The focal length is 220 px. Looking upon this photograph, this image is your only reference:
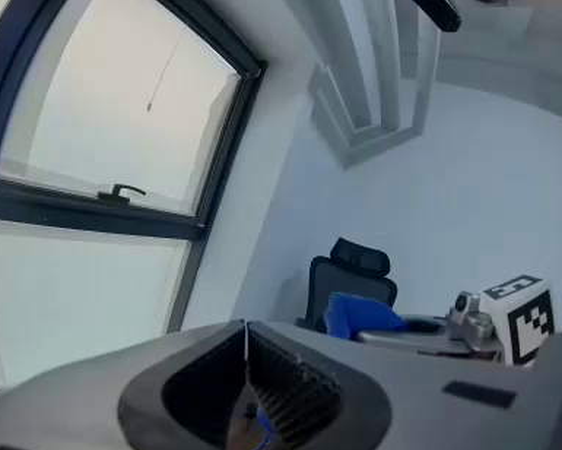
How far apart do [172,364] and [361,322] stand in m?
0.195

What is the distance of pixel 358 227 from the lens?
1779 mm

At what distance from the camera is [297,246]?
1.689 metres

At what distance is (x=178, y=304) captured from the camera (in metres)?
1.016

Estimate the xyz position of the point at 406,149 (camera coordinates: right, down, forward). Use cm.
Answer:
(103.5, -59.2, 166.3)

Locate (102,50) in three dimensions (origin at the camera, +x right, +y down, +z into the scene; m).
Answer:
(-0.523, -0.536, 0.420)

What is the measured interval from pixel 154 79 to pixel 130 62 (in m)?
0.106

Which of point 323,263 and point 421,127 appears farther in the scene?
point 421,127

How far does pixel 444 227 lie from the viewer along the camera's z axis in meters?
1.528

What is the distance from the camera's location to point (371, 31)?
796mm

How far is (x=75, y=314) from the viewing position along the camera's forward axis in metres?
0.594

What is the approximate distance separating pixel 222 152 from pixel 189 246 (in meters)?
0.478

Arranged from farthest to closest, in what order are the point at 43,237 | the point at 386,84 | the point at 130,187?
1. the point at 386,84
2. the point at 130,187
3. the point at 43,237

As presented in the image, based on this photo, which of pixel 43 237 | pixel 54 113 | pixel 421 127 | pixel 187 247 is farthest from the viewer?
pixel 421 127

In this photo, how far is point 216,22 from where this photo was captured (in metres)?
0.629

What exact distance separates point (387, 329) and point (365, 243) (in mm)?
1641

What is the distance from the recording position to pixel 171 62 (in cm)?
63.4

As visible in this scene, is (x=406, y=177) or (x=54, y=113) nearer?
(x=54, y=113)

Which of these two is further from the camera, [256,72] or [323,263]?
[323,263]

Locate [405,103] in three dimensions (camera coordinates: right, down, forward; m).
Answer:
(0.971, -0.902, 1.472)

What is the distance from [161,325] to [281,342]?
1.228 metres

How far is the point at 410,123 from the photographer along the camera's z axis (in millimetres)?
1603

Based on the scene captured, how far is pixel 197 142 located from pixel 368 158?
1439 mm
